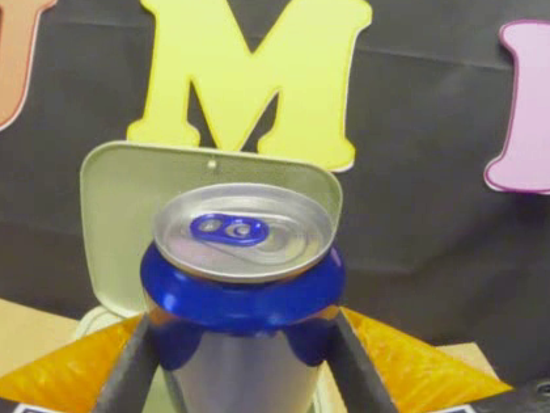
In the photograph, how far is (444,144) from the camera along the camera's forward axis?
1.973ft

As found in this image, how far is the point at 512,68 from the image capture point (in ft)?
1.751

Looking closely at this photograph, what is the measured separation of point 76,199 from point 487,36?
723 mm

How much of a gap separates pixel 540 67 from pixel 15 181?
0.884 meters

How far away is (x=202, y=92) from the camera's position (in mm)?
598

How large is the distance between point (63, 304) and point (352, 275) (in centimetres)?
53.7

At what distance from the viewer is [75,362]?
0.347 feet

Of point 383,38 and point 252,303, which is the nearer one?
point 252,303

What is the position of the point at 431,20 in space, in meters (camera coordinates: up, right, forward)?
(0.303, 0.241, 0.539)

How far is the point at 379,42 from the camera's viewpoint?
0.563 meters

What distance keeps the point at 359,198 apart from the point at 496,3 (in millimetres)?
414

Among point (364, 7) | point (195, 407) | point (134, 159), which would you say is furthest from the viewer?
point (364, 7)

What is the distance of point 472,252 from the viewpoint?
0.668m

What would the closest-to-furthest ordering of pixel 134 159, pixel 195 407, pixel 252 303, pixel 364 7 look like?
pixel 252 303 < pixel 195 407 < pixel 134 159 < pixel 364 7

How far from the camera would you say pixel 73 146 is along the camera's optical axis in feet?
2.025

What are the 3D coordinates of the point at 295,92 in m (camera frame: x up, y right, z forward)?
(0.189, 0.031, 0.598)

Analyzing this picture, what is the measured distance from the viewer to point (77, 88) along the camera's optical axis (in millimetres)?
585

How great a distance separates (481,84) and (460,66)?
0.045m

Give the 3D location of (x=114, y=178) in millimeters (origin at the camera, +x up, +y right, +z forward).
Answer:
(19, -113, 283)

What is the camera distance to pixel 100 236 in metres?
0.311

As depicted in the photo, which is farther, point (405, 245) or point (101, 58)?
point (405, 245)

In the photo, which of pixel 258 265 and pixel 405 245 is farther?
pixel 405 245

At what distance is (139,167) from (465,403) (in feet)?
0.838
